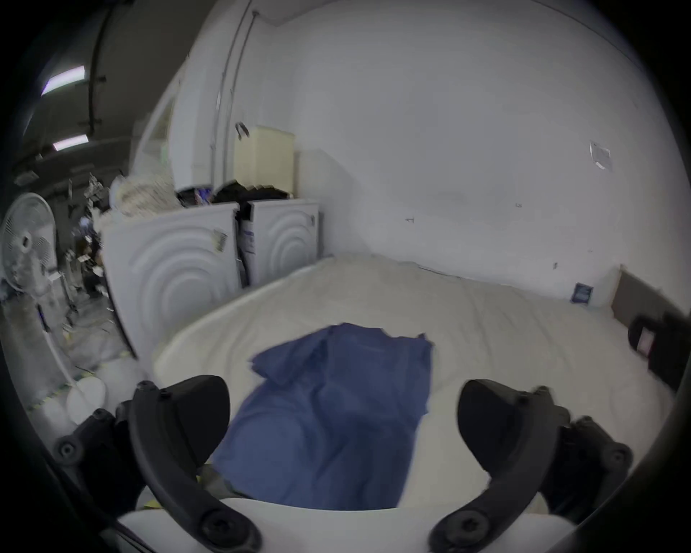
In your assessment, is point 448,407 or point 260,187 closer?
point 448,407

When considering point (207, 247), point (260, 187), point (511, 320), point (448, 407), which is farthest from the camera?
point (260, 187)

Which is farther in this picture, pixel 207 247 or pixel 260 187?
pixel 260 187

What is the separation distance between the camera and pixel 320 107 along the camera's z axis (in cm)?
117.4

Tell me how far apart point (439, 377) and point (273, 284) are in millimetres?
654

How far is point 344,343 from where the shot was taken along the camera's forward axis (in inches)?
18.08

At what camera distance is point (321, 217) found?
4.801 feet

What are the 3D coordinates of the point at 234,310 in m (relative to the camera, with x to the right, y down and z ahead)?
(-0.353, 0.104, 0.583)

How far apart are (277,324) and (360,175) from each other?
109.1 centimetres

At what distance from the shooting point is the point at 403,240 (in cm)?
123.0

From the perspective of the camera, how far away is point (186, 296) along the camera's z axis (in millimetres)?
630

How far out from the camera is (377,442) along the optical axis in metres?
0.255

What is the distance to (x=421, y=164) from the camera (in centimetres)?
102.9

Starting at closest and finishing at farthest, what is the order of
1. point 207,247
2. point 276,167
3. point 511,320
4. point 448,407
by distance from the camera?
point 448,407 < point 511,320 < point 207,247 < point 276,167

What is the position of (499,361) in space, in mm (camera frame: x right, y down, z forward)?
(399, 217, 407)

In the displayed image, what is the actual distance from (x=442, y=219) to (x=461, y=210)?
0.425ft

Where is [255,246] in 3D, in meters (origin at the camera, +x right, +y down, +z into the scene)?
(-0.422, -0.148, 0.897)

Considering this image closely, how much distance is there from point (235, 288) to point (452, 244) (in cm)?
117.8

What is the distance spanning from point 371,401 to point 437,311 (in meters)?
0.427

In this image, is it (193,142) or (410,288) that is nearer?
(410,288)

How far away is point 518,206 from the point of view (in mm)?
832

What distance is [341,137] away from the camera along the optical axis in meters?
1.196

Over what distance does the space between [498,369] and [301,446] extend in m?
0.468
